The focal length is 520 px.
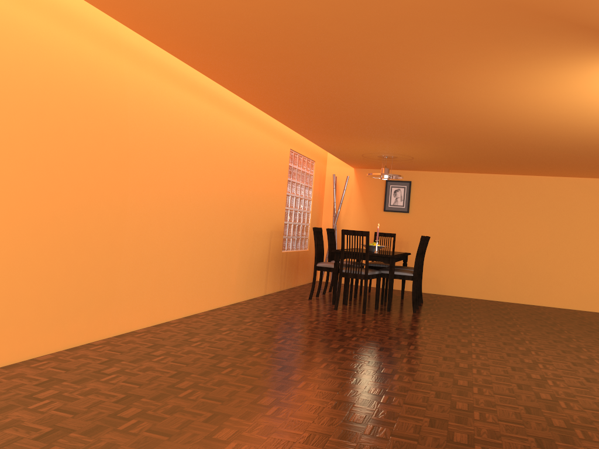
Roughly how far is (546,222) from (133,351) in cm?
576

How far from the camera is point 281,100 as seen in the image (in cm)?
383

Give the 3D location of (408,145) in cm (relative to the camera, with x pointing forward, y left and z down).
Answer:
(536, -113, -81)

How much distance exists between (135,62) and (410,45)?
70.2 inches

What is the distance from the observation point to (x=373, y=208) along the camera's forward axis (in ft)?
24.8

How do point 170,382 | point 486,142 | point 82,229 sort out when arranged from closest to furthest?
point 170,382 → point 82,229 → point 486,142

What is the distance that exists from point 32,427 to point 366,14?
6.79 feet

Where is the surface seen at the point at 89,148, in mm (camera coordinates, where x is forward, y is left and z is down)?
(2984, 1206, -436)

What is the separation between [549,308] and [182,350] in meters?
5.22

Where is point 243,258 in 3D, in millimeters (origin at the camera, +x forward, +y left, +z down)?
(5154, 555, 334)

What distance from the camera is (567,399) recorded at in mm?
2724

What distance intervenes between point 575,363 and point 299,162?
4.00 m

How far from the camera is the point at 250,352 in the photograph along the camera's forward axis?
3.19 meters

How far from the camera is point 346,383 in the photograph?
269 cm

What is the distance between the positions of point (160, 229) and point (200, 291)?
837 millimetres

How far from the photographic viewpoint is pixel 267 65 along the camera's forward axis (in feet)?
9.87

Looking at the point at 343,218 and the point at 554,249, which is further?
the point at 343,218

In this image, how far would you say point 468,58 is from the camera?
8.65 feet

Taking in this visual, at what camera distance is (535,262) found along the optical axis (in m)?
6.88

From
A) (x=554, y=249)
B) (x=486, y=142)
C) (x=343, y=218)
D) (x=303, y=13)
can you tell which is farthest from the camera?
(x=343, y=218)

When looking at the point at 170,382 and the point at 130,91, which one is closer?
the point at 170,382

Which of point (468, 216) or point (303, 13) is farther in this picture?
point (468, 216)

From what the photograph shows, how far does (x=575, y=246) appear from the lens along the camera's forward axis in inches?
265
